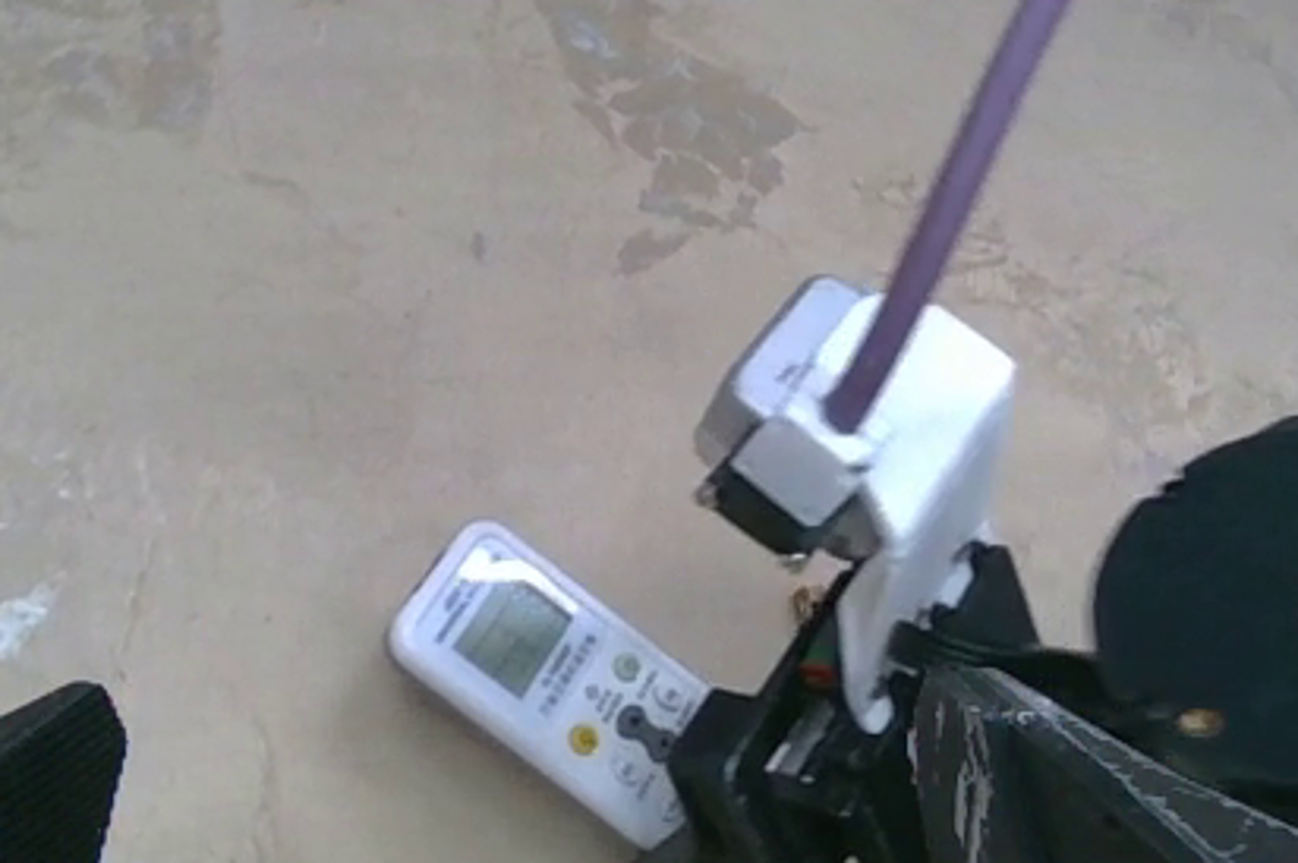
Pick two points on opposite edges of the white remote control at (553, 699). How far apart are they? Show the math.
Physical span ≈ 4.7 cm
Endpoints: (514, 749), (617, 618)
Span in pixels = √((617 − 514)² + (749 − 618)²) = 167 px
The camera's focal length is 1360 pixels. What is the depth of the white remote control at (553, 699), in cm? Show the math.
Depth = focal length × physical span ÷ span in pixels = 1360 × 4.7 ÷ 167 = 38.3 cm
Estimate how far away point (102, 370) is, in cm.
39.2
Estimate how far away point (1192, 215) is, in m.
0.626
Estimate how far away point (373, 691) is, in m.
0.391
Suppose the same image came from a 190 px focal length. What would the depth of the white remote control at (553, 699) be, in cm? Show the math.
Depth = focal length × physical span ÷ span in pixels = 190 × 4.7 ÷ 167 = 5.3 cm
